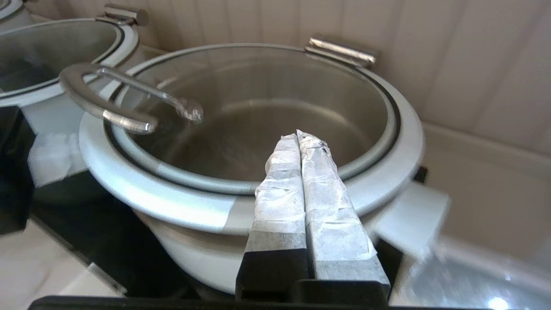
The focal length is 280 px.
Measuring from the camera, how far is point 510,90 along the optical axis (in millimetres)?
349

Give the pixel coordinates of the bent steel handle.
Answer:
(119,115)

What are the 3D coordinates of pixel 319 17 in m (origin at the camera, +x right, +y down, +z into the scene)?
(0.069, -0.224, 0.437)

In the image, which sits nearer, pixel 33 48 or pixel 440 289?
pixel 440 289

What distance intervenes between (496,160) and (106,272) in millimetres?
531

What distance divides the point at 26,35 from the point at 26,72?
0.08 meters

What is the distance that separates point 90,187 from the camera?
0.42m

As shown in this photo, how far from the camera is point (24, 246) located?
35.2 centimetres

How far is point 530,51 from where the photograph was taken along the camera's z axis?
1.038 ft

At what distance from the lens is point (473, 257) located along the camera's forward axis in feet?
0.69

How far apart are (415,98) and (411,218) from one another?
25.8 centimetres

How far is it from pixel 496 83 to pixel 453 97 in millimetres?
51

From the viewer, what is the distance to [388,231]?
239 mm

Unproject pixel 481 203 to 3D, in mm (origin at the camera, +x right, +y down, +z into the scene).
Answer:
(264, 57, 353)

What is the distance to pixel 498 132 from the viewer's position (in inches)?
15.23

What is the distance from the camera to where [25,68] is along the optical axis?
21.08 inches

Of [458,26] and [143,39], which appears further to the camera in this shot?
[143,39]

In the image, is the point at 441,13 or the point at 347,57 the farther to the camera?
the point at 347,57
